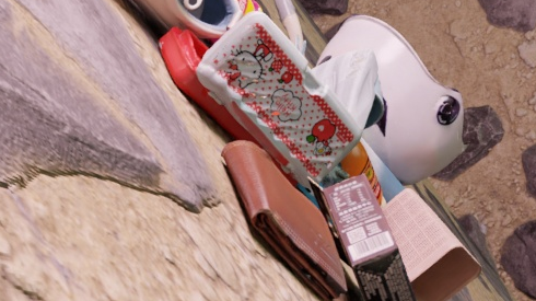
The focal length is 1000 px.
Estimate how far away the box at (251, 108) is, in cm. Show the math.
Endpoints: (172, 28), (338, 169)
Real span: about 19.9 cm
Apparent span = sqrt((338 - 172)^2 + (169 - 28)^2) = 218 px
Depth = focal length * real span / apparent span = 1000 * 19.9 / 218 = 91.3 cm
